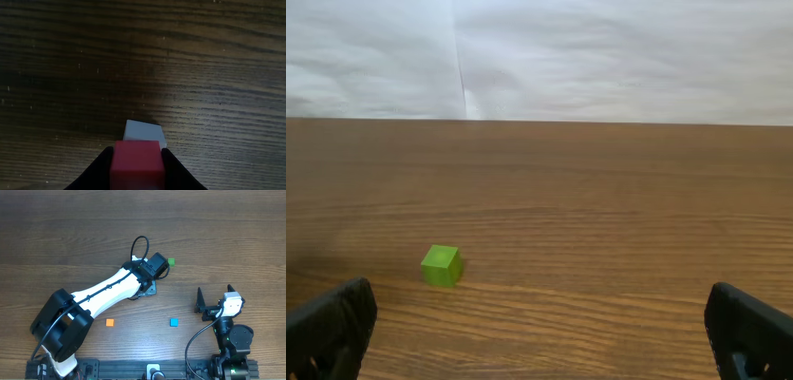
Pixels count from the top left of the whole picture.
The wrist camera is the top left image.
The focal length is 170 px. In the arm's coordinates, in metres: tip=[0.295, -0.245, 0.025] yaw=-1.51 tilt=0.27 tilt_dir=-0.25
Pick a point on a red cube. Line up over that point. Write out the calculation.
Red cube: pixel (134, 164)
Where the gripper would land: (135, 158)
Offset right in the picture: about -0.001 m
Offset up in the picture: about 0.008 m, ignoring height (the point only appears below the landing spot because of the viewpoint)
Picture right, in the arm's axes = (cos(yaw), sin(yaw)) = (cos(-1.51), sin(-1.51)) = (0.061, -0.998)
Picture up, in the arm's axes = (-sin(yaw), cos(yaw)) = (0.998, 0.061)
Move = offset right * picture right + offset up * picture up = -0.001 * (0.061, -0.998) + 0.008 * (0.998, 0.061) = (0.008, 0.001) m
Goal = tip + move = (0.295, -0.245) + (0.008, 0.001) = (0.303, -0.244) m
Distance to move = sqrt(0.008^2 + 0.001^2) = 0.008 m
Lined up already (within 0.02 m)? 0.008 < 0.02, so yes
